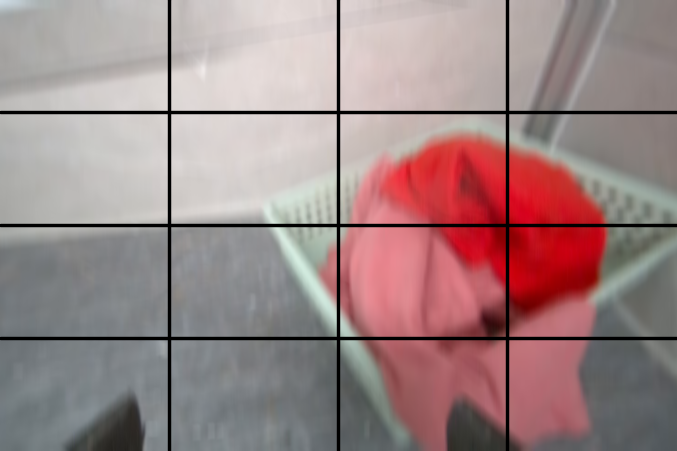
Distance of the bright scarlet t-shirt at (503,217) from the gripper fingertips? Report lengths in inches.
10.7
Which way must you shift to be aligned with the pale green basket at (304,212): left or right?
right
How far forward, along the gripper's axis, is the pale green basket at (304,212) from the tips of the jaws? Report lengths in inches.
11.8
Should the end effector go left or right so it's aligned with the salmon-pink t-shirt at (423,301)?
right
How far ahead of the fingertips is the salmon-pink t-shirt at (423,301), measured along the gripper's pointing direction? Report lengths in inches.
5.2
